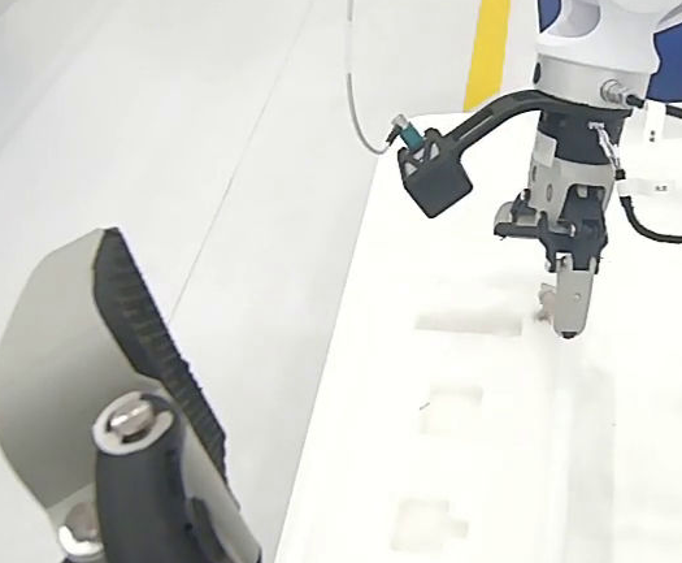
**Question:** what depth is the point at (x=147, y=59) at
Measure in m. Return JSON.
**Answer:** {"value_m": 2.255}

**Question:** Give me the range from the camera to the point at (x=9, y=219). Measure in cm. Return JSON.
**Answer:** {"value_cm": 192.7}

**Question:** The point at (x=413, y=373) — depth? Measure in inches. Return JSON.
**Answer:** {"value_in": 21.0}

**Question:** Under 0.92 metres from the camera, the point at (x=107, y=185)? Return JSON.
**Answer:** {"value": false}

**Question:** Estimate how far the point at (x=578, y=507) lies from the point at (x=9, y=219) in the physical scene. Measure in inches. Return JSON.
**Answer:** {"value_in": 73.5}

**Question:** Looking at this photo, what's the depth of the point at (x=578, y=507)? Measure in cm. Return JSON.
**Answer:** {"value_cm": 45.2}

